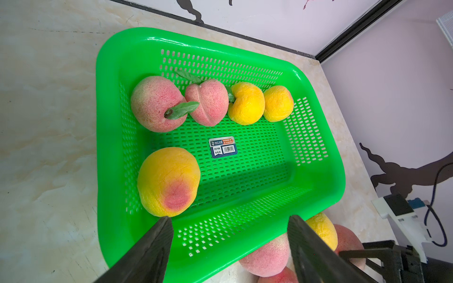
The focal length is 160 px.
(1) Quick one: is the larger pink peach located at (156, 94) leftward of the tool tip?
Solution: yep
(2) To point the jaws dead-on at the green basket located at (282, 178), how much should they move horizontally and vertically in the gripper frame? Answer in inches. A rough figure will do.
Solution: 5 in right, 6 in down
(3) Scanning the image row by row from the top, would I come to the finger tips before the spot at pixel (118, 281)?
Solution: yep
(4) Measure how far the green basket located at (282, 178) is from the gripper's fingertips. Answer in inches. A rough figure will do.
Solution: about 11 in
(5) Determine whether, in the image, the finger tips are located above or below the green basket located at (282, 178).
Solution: below
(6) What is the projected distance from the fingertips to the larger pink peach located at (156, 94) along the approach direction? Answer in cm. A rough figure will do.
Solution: about 13 cm
